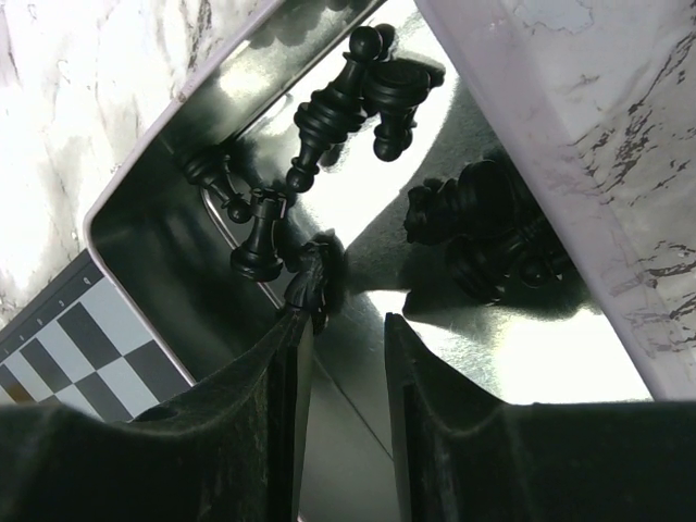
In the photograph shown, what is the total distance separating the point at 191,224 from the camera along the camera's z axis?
16.5cm

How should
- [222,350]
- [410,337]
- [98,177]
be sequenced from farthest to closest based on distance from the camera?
[98,177] > [222,350] > [410,337]

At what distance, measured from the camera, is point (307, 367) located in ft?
0.450

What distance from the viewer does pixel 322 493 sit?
0.201m

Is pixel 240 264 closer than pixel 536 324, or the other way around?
pixel 536 324

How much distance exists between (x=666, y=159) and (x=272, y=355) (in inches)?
3.89

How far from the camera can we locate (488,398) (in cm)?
8.0

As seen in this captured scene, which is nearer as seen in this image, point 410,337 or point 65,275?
point 410,337

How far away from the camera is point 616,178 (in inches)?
4.33

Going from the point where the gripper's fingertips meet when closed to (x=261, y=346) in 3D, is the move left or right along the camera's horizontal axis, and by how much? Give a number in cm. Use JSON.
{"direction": "left", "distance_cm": 2.0}

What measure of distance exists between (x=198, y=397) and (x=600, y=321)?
103mm

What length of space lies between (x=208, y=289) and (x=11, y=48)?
129 millimetres

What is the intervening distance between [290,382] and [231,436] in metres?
0.043

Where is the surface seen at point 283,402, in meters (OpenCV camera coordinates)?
(-0.013, 0.029, 0.098)

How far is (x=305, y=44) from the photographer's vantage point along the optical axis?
11.3 centimetres

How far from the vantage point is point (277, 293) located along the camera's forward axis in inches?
6.87

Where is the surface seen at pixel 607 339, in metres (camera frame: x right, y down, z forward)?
(0.071, 0.022, 0.126)

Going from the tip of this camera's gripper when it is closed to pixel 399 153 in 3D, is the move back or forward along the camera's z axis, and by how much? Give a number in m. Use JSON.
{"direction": "back", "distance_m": 0.024}

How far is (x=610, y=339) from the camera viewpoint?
126 millimetres

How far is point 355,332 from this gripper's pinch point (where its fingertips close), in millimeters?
19

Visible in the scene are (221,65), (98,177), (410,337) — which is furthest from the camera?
(98,177)

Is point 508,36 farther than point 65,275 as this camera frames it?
No

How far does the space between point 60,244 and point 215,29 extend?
151 mm

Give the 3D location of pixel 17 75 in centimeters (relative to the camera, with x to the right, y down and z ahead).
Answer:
(-13.3, -7.5, 19.3)

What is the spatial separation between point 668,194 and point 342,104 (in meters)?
0.080

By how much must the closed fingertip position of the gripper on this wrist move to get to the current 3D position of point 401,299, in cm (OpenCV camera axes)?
(1.8, -0.7, 0.3)

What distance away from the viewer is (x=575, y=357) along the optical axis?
133 millimetres
